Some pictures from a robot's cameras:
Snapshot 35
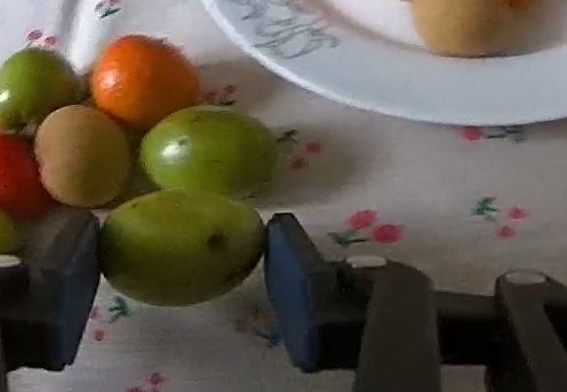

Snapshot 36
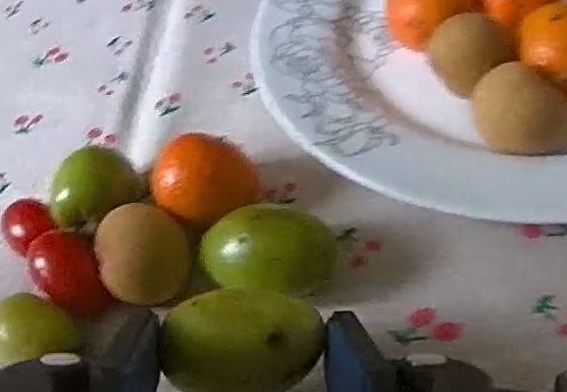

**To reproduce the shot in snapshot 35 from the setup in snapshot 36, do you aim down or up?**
Down

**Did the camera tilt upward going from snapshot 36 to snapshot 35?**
No

